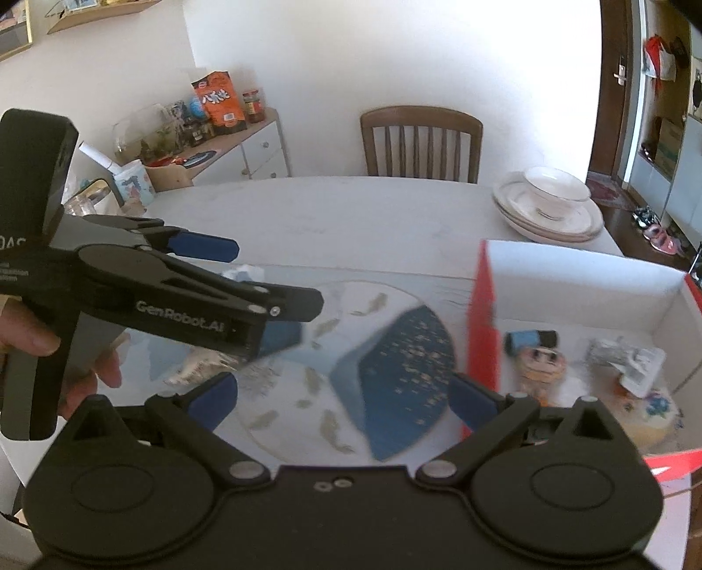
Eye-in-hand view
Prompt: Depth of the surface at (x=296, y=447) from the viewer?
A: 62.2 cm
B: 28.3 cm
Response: B: 28.3 cm

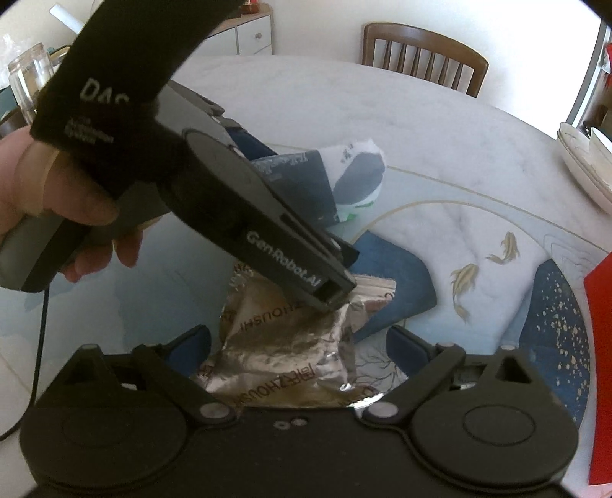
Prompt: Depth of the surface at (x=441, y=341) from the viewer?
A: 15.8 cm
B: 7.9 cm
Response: A: 15.8 cm

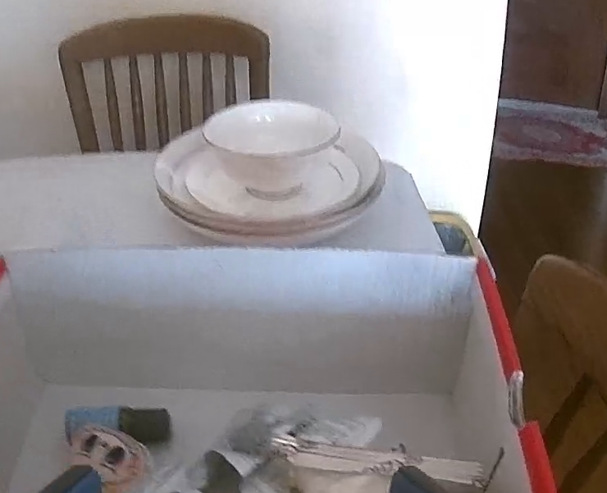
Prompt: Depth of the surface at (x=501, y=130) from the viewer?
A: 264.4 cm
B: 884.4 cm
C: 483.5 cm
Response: A: 264.4 cm

